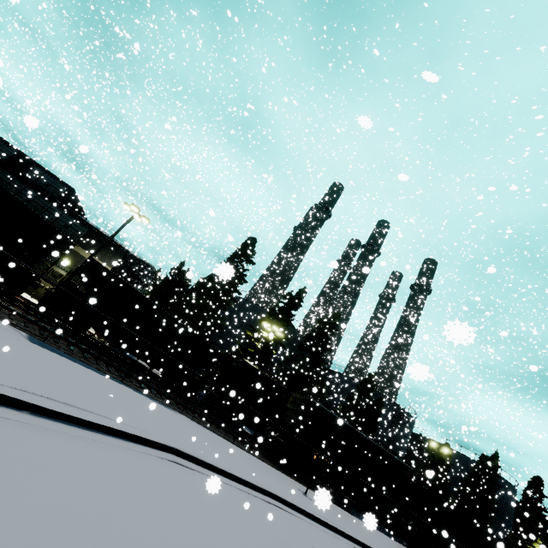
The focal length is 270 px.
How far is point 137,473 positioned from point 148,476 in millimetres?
350

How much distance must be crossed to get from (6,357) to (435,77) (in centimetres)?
1054

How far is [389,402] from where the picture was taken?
135 feet

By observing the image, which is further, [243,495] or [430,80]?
[243,495]

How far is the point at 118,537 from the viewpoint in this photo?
4199mm

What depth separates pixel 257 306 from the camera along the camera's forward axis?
37.8m

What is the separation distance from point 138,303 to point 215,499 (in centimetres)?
1429

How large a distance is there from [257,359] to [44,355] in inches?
845

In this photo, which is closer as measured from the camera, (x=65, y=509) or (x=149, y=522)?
(x=65, y=509)

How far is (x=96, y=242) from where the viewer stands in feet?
84.6

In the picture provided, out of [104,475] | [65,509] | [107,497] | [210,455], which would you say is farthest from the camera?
[210,455]

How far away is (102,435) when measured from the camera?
22.8 feet

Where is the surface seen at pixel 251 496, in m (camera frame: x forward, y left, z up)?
(10.16, 0.84, -8.24)

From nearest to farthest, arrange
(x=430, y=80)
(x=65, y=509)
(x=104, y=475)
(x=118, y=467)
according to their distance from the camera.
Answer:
(x=430, y=80) < (x=65, y=509) < (x=104, y=475) < (x=118, y=467)

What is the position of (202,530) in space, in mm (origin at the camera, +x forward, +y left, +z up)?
(5867, 1531, -5491)

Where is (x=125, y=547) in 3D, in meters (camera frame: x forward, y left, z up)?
(4.09, 2.22, -4.08)

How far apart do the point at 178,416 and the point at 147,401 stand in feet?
6.49

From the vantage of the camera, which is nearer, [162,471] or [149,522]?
[149,522]

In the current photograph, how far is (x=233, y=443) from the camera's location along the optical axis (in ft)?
56.4

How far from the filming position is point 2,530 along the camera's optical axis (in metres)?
3.19

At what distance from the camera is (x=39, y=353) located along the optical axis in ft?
30.6

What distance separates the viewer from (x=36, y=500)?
12.7 ft

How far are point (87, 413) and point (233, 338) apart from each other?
2927 cm
